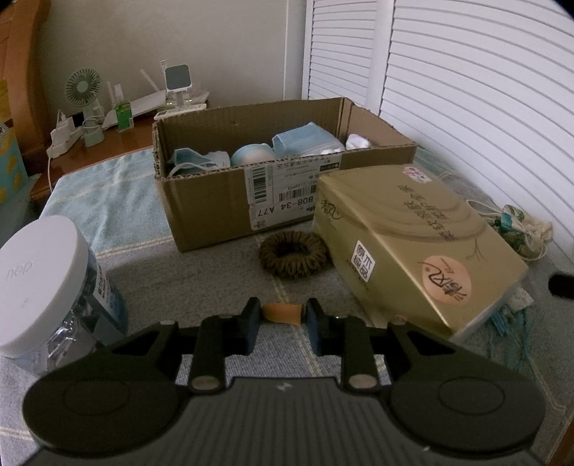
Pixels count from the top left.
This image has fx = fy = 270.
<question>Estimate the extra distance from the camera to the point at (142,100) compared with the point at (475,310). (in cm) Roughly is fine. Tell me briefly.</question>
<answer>Around 53 centimetres, I think.</answer>
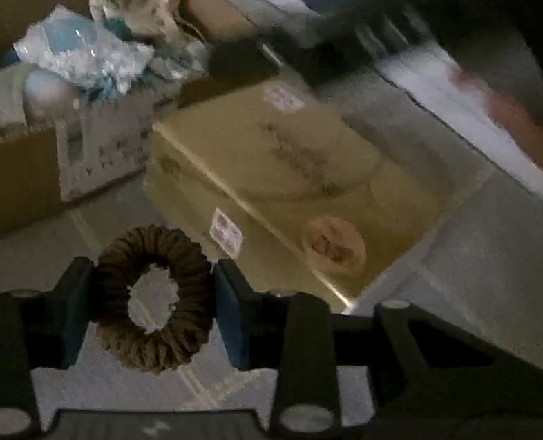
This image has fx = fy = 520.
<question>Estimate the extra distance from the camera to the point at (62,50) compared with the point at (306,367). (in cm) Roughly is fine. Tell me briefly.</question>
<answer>Around 17 centimetres, I think.</answer>
